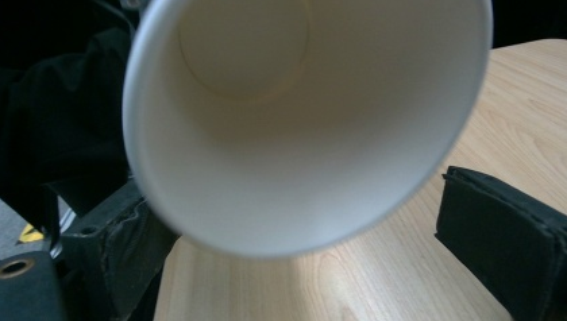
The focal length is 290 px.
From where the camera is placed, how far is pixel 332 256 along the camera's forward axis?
0.217 meters

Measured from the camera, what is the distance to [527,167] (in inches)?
10.29

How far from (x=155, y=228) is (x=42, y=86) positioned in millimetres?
289

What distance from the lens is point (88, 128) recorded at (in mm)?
280

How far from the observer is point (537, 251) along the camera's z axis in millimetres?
61

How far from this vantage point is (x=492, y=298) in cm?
17.9

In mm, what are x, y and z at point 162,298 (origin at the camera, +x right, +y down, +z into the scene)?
(-86, 98, 207)

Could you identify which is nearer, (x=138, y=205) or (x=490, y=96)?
(x=138, y=205)

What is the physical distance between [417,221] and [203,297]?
17.1cm

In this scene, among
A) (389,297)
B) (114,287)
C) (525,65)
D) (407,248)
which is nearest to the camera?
(114,287)

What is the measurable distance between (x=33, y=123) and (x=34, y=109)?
0.013 metres

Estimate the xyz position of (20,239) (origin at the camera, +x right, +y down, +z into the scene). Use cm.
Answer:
(-97.2, 29.3, 108.0)

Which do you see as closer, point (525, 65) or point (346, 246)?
point (346, 246)

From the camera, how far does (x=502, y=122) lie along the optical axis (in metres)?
0.319

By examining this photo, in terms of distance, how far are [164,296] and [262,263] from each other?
0.073m

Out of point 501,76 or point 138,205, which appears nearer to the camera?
point 138,205

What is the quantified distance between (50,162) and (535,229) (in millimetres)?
368

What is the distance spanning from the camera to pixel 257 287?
0.206 meters

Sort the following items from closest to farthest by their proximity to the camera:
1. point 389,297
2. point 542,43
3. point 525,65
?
point 389,297 < point 525,65 < point 542,43

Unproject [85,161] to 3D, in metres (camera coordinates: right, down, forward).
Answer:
(-0.200, 0.001, 0.295)

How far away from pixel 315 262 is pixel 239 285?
2.24 inches

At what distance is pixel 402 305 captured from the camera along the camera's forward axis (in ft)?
0.602

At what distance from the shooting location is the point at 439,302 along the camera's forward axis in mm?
182
